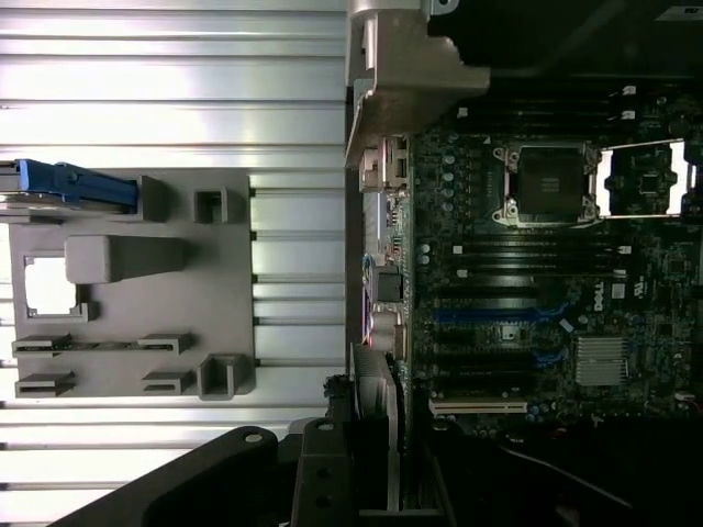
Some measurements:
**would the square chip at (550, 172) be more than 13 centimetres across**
no

